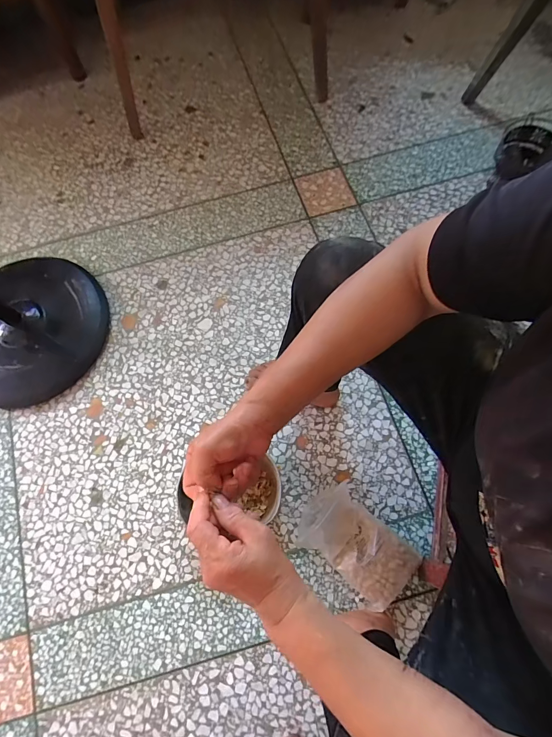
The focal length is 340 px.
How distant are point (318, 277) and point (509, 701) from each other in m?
0.456

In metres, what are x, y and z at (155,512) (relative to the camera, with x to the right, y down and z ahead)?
(-0.272, 0.331, 0.716)

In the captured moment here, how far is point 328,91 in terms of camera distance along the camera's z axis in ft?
3.733

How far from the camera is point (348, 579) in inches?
24.89

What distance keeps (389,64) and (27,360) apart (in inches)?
51.67

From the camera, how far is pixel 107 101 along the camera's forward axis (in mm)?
1184

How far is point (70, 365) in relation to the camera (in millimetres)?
857

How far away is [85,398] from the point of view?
32.45 inches

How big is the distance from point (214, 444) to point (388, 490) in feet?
1.812

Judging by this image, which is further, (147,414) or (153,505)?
(147,414)

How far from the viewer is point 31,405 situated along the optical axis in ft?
2.687

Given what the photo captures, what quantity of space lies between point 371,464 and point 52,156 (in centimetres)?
128.7

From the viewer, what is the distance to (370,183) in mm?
1028

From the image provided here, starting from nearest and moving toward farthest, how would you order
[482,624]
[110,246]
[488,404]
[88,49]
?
[488,404]
[482,624]
[110,246]
[88,49]

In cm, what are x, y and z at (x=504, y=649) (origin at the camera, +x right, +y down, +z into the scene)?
(24.4, 30.4, 33.5)

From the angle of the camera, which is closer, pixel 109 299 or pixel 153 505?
pixel 153 505

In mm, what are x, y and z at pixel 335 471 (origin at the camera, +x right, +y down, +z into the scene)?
(133, 244, 748)

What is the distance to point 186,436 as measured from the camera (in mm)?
784

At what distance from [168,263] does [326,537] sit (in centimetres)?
79.6

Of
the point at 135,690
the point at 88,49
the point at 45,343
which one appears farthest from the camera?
the point at 88,49

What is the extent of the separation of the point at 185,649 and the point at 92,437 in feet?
1.662

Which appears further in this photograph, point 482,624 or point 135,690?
point 135,690

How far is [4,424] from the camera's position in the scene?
79.8cm
